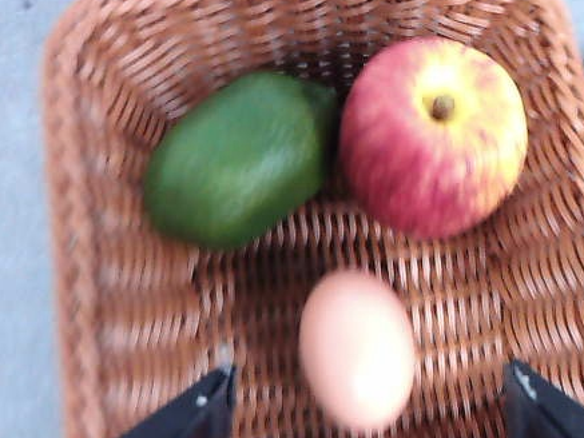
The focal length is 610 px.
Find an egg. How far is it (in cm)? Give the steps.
Location: (356, 337)
Edges: (357, 271), (357, 430)
Span in the image = 430 − 271 = 159 px
Physical span ≈ 5.9 cm
Distance from the camera = focal length × physical span / span in the image = 610 × 5.9 / 159 = 22.6 cm
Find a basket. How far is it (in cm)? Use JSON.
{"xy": [537, 286], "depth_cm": 24.5}
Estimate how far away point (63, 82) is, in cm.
21.4
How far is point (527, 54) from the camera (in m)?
0.241
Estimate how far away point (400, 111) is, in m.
0.205
